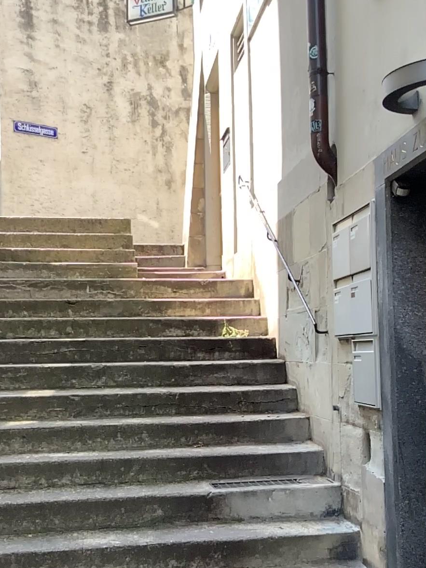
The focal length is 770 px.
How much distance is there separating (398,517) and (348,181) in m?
1.67

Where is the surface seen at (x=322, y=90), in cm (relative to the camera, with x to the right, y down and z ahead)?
(60, -104, 432)

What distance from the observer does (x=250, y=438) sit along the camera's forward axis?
4.64 meters

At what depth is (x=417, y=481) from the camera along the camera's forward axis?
3352 millimetres

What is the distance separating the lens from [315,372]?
467 cm

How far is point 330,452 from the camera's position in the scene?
169 inches

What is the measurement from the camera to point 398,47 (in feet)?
10.8

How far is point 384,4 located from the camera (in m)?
3.48

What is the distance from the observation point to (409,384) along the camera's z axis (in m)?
3.40

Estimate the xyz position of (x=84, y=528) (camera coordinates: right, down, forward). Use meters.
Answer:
(-0.64, 1.22, 3.76)

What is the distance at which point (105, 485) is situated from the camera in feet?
13.4

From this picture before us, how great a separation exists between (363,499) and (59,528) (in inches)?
59.9

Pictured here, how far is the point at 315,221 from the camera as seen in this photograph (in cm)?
460

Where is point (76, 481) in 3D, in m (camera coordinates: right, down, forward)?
(-0.74, 1.07, 4.10)
